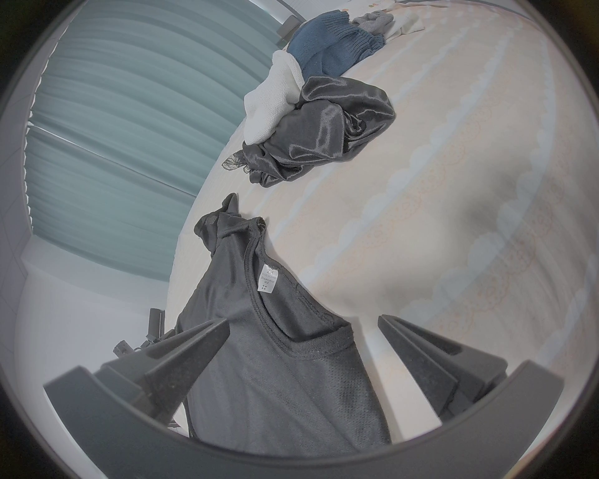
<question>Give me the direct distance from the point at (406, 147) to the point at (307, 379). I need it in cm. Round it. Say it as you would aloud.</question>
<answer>nineteen centimetres</answer>
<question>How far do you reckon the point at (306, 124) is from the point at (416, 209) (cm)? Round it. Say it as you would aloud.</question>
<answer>fourteen centimetres</answer>
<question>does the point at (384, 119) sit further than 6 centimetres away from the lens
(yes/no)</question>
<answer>yes</answer>
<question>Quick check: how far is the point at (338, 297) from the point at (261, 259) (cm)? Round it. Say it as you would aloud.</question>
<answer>eleven centimetres</answer>
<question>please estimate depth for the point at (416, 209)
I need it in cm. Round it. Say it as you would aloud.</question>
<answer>nine centimetres</answer>
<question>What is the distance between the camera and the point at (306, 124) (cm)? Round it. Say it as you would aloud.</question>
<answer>fifteen centimetres</answer>
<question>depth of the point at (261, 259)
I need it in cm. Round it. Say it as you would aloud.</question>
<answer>nineteen centimetres</answer>
